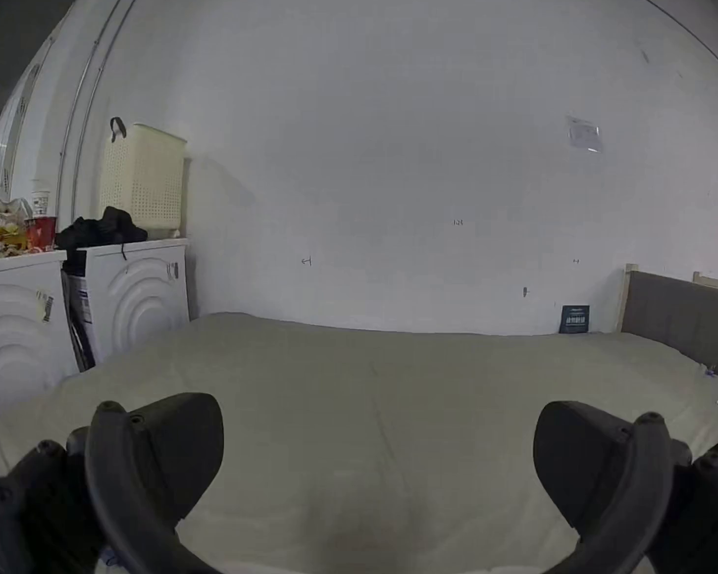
> Give me the range from the camera to the point at [425, 158]. Round it.
roughly 1.05 meters
> Is the point at [276, 331] less than 0.6 meters away from where the picture was taken? (yes/no)
no
> Tell me the distance from the viewpoint to the point at [616, 300]. Round it.
roughly 1.00 meters
> Report the depth value at the point at [608, 185]. Round it.
roughly 0.92 meters
> Which of these two is further from the camera: the point at [161, 187], the point at [268, 355]?
the point at [161, 187]
> what is distance of the point at [150, 307] to the camera
Round it.
roughly 0.94 meters
> If you measured straight from the point at [616, 300] to the point at [150, 307] with a ruler, what would you get? Round it.
roughly 2.15 meters
